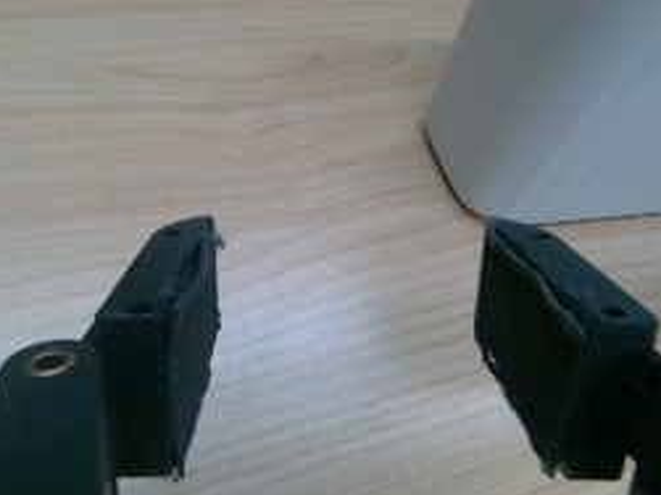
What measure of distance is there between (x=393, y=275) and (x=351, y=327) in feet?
0.089

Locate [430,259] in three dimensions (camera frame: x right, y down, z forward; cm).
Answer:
(3.6, 0.4, 20.9)

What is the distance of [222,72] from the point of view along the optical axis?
0.243 metres

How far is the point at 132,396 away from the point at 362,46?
236 millimetres

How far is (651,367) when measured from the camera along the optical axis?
0.239 feet

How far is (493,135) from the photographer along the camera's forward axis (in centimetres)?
19.7

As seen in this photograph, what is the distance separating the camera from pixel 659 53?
0.155 m

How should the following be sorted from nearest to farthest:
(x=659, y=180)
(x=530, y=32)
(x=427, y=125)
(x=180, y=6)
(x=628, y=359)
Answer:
(x=628, y=359), (x=530, y=32), (x=659, y=180), (x=427, y=125), (x=180, y=6)

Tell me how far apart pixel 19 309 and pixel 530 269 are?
0.146 metres

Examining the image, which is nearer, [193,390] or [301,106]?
[193,390]

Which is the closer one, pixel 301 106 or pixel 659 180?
pixel 659 180

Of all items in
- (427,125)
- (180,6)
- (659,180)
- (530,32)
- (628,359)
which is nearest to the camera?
(628,359)

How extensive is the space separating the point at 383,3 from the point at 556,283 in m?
0.256

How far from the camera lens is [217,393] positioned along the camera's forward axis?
6.46 inches

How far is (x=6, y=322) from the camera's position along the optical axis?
6.35 inches

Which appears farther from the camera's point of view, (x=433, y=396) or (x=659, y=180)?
(x=659, y=180)

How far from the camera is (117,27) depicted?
0.806ft

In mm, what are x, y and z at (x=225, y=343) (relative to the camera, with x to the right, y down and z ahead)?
(-32, 29, 173)

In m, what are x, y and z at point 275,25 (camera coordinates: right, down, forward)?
(-0.027, -0.108, 0.270)

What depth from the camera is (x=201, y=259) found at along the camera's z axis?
0.294 ft

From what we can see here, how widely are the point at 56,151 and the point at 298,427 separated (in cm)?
13.0

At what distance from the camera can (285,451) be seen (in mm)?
159
